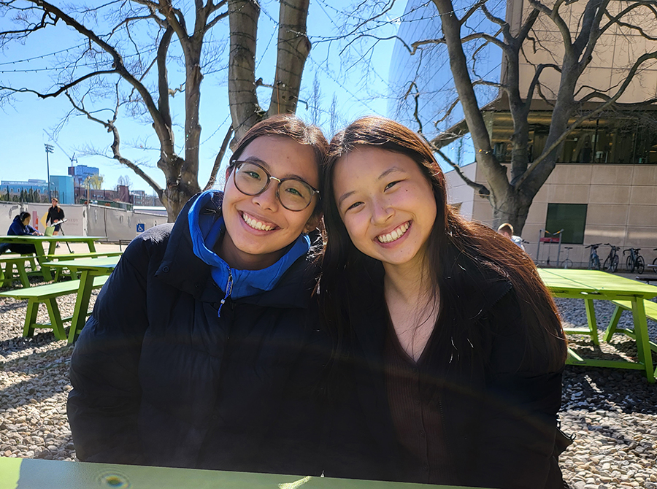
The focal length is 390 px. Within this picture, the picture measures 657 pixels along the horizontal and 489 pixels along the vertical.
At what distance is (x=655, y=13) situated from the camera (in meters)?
7.63

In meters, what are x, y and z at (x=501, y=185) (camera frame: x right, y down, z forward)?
(2.93, -1.01, 6.60)

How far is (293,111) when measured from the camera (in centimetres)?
309

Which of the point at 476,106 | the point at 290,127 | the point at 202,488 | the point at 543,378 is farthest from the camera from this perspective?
the point at 476,106

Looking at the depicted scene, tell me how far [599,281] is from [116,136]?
10.6 meters

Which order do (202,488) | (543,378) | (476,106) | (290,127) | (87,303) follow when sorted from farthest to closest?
1. (476,106)
2. (87,303)
3. (290,127)
4. (543,378)
5. (202,488)

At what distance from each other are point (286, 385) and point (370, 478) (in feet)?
1.70

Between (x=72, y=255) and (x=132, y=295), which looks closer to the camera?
(x=132, y=295)

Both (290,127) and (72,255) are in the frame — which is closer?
(290,127)

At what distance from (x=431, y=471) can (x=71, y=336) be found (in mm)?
4853

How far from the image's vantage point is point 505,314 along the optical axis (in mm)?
1361

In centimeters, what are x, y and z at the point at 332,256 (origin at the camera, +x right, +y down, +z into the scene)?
(2, 5, 164)

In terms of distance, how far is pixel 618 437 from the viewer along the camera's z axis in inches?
118

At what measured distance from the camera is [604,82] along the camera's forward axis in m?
14.6

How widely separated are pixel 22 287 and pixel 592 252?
17.1m

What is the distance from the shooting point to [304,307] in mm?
1491

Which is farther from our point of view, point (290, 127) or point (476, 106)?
point (476, 106)

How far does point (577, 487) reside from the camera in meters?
2.49

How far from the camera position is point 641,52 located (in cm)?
1462

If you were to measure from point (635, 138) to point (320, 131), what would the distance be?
18.4 metres

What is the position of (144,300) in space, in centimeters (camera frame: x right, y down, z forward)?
(-71, 22, 150)

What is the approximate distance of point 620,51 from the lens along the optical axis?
1441 cm

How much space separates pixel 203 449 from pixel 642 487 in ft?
9.17
